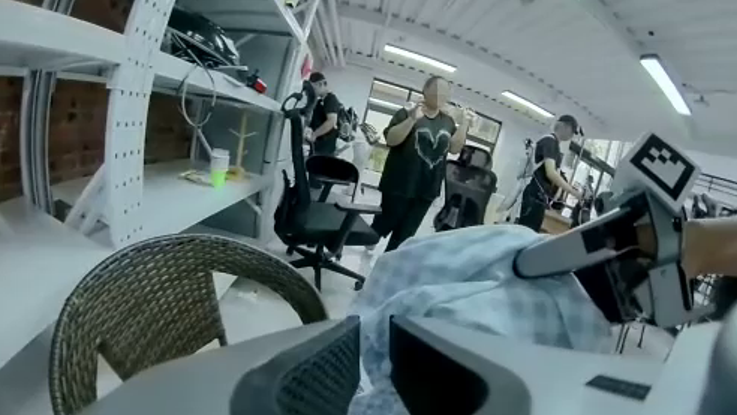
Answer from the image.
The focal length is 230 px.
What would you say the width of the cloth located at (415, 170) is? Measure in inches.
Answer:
16.1 inches.
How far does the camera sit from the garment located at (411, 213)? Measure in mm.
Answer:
1652 millimeters.
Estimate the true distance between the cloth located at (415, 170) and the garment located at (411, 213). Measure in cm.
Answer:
32.6 centimeters.
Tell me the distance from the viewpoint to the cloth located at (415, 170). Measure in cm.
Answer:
153.8 centimeters.
